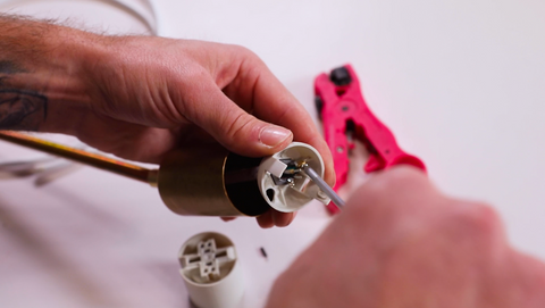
In reality, the white plastic socket base at (x=299, y=183) is 4 cm wide.
